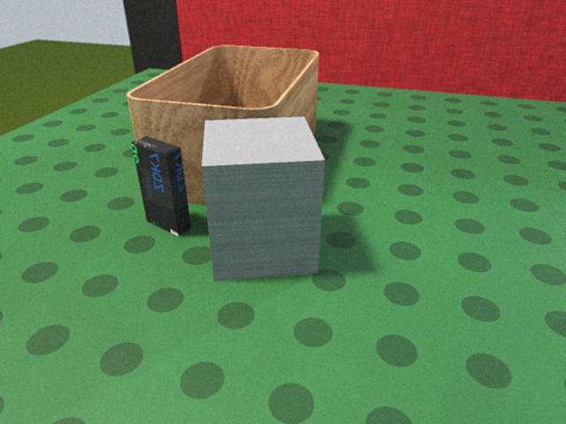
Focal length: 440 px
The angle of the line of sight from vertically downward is 58°.
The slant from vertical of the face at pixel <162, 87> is 0°.
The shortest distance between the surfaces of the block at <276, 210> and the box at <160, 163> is 1.6cm.
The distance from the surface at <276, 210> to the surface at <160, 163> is 8.3cm.
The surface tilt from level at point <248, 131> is 0°.
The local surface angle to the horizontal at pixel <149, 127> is 90°.
